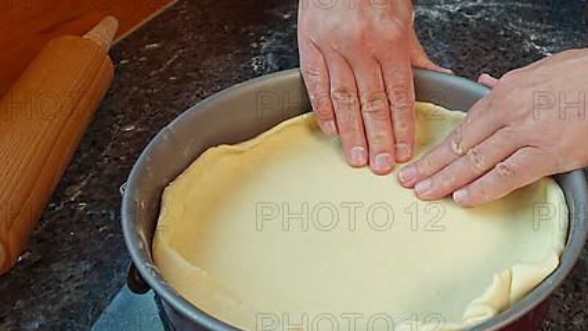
The scene depth at the raw pie dough at x=347, y=243 is 750 mm.
